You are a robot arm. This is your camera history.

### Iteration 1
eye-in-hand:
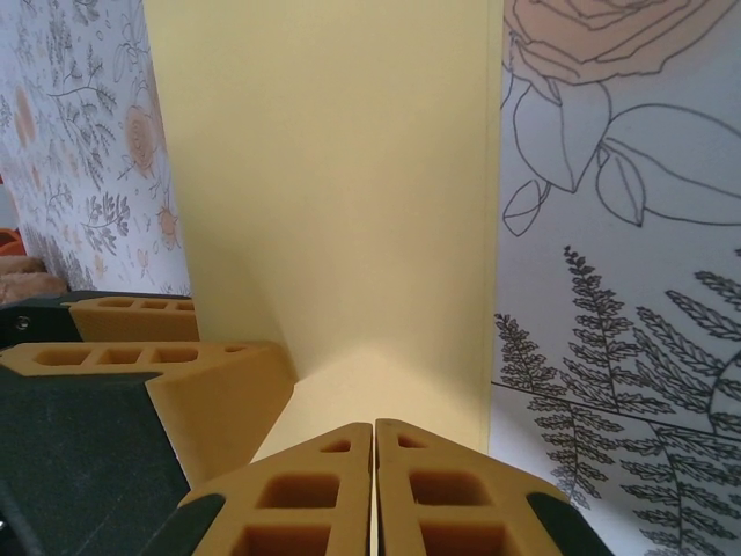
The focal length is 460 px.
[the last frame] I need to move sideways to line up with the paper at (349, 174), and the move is 0.6 cm to the left.

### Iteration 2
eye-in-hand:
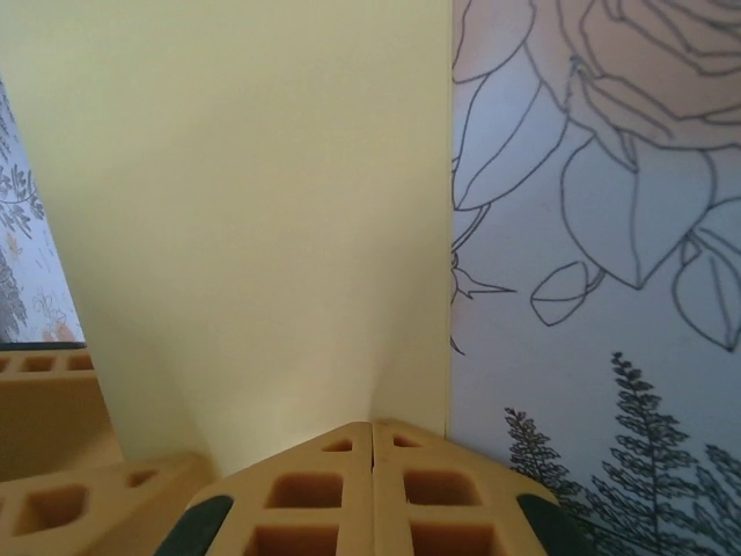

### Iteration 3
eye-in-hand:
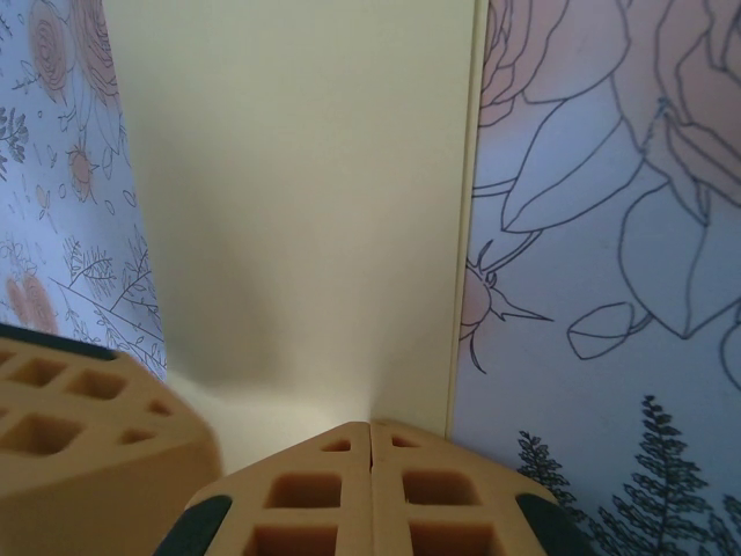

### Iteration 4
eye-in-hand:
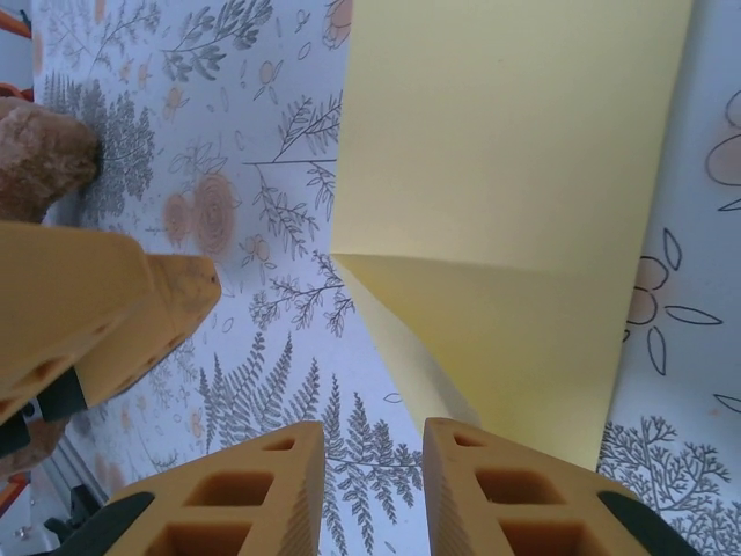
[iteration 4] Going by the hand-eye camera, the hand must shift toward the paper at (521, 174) up.

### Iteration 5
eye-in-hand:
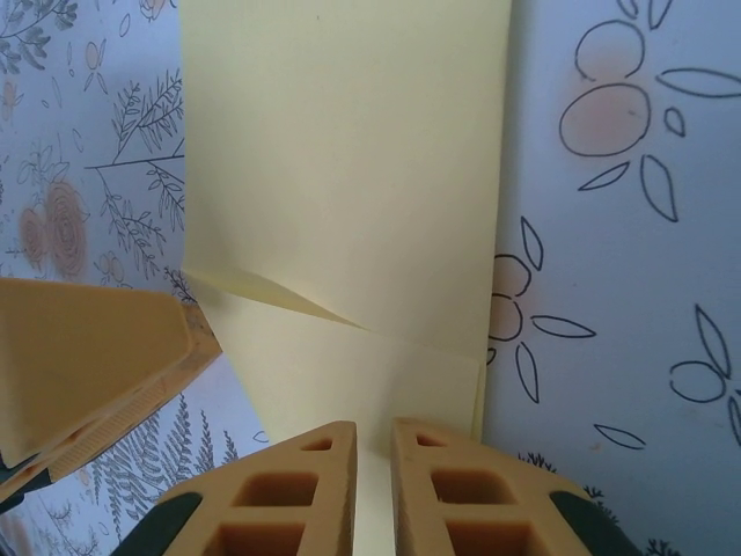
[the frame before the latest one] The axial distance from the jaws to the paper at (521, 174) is 5.5 cm.
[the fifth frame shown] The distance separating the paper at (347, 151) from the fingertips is 6.2 cm.
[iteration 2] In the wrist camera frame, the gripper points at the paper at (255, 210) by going up.
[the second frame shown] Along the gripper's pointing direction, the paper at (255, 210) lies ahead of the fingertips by 1.5 cm.
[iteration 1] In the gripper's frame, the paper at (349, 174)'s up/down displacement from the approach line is 4.7 cm up.
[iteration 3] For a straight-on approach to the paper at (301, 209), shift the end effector 1.4 cm to the left and 4.5 cm up.
